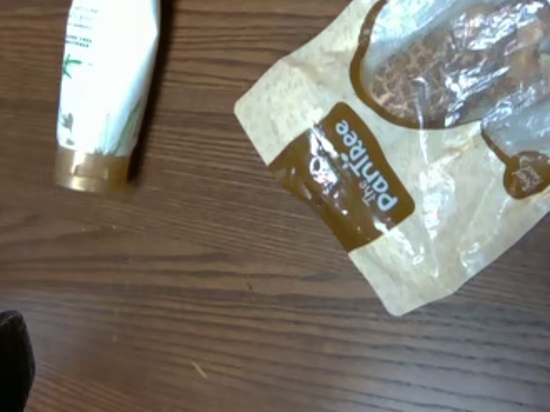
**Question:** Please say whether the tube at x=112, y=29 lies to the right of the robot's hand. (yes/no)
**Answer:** No

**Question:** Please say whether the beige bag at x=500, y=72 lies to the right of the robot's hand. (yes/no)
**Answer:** Yes

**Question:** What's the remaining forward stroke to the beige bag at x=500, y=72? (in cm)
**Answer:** Looks like 16.9 cm.

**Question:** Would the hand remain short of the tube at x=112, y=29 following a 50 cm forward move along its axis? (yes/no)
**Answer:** No

